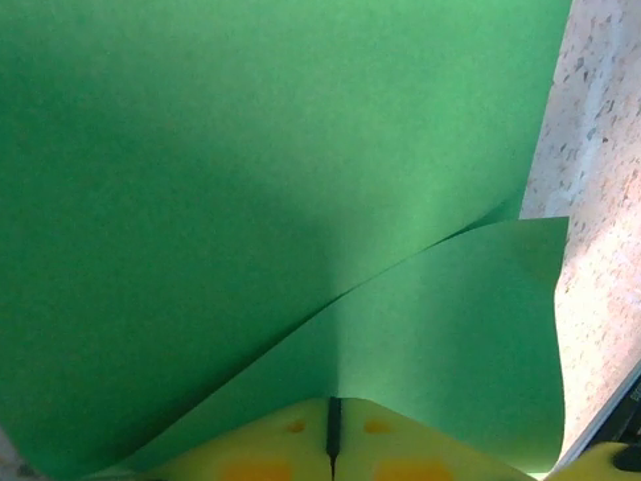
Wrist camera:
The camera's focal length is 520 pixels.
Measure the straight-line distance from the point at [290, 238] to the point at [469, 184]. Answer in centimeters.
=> 4.2
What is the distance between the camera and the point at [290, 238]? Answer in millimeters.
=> 70
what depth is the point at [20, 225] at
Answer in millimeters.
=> 46
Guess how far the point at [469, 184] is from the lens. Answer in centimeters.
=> 9.6
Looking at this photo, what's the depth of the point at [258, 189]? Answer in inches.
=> 2.5
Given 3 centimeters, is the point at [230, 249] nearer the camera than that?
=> no
